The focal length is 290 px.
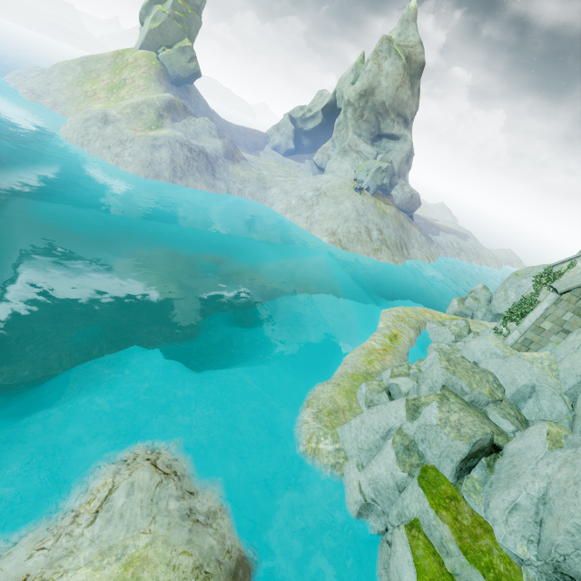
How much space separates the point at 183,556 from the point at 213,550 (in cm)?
91

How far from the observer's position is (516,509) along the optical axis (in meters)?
8.41

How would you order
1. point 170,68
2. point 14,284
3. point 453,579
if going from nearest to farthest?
point 453,579, point 14,284, point 170,68

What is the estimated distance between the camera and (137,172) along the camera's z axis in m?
33.7

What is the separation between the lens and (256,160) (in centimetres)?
5831

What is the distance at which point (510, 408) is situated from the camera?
12.6 m

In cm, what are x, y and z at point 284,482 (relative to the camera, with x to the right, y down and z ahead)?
(-24, 768, 1162)

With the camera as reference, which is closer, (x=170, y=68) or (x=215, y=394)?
(x=215, y=394)

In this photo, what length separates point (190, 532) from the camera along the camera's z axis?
8.09m

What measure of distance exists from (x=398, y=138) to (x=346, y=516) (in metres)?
55.0

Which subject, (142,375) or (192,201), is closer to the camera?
(142,375)

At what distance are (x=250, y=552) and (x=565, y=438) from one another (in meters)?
10.8

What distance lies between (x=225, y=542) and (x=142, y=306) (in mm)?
23315

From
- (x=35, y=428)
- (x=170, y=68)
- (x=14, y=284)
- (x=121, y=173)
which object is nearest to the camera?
(x=35, y=428)

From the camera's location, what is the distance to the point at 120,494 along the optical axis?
859cm

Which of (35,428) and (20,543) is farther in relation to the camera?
(35,428)

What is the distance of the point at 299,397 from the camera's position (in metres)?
15.1

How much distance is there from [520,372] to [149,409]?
1629cm

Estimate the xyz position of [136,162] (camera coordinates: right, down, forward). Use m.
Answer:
(-18.04, -14.96, 34.06)

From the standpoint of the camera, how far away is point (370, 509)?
1089 cm

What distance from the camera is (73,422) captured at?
10703 mm

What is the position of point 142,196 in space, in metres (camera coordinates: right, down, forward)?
(-16.57, -10.55, 32.62)

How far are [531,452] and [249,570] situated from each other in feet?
31.4
